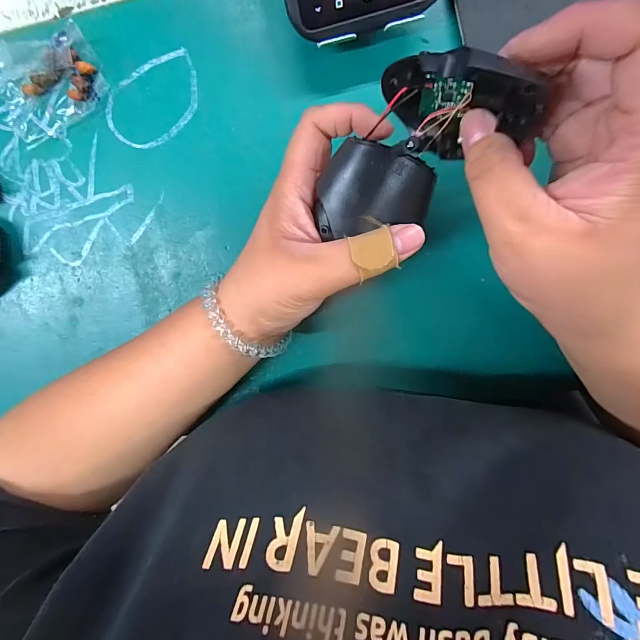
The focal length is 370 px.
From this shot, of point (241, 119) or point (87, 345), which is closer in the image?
point (241, 119)

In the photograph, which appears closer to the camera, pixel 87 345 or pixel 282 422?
pixel 282 422

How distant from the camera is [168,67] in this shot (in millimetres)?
216

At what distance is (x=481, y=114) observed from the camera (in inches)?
5.98

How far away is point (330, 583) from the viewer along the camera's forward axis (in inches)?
5.99

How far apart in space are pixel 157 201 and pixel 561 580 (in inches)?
10.82

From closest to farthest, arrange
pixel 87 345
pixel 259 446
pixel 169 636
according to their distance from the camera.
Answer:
pixel 169 636
pixel 259 446
pixel 87 345

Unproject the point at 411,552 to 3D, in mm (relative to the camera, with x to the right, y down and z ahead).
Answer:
(35, 92, 166)

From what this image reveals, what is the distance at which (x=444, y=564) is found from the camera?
0.164 metres

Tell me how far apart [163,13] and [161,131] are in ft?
0.239

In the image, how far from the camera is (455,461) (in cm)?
19.4

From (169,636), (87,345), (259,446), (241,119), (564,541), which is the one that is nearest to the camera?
(169,636)

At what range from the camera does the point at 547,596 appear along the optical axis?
0.147 metres

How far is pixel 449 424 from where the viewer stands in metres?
0.214

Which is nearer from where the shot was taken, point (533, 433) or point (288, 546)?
point (288, 546)

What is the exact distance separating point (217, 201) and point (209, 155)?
3.1 centimetres

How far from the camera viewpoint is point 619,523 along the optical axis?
16.4cm

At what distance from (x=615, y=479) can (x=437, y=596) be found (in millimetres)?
90

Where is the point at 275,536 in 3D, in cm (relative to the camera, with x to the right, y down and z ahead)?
(-1.9, 8.5, 15.8)

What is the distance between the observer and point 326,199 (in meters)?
0.174

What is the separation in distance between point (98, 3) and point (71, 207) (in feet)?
0.439

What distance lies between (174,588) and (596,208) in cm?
21.0

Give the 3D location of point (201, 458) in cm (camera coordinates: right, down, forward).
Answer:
(-6.3, 7.0, 19.7)
